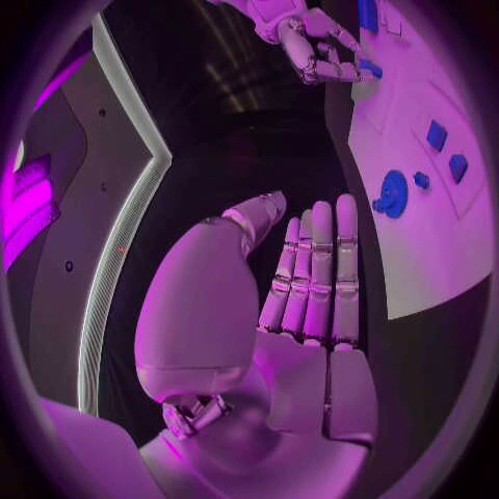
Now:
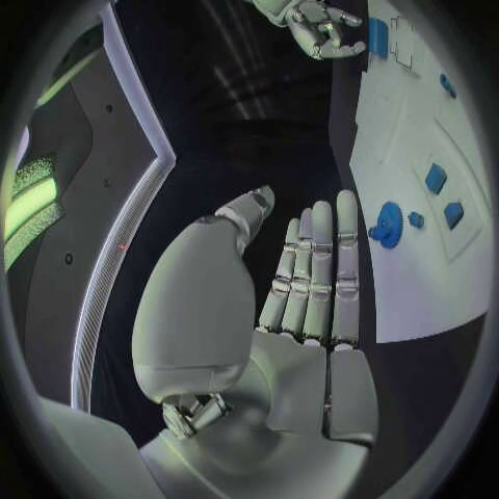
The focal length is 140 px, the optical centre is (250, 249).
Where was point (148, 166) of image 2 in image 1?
[144, 167]
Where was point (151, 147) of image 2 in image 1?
[146, 147]
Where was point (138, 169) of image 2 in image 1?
[135, 171]
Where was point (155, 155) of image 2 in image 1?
[151, 155]
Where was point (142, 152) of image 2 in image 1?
[138, 153]
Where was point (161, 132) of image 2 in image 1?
[156, 132]
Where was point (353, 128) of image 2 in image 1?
[351, 106]
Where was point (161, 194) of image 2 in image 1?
[159, 194]
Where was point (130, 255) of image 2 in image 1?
[130, 257]
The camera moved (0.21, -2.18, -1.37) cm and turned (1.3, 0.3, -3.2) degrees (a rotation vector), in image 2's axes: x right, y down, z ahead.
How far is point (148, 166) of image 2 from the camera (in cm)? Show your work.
Match in image 1: (144, 167)
Lens distortion: too large to triangulate
Depth ≈ 120.7 cm
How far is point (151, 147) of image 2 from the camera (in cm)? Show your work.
Match in image 1: (146, 147)
Lens distortion: too large to triangulate
Depth ≈ 119.8 cm
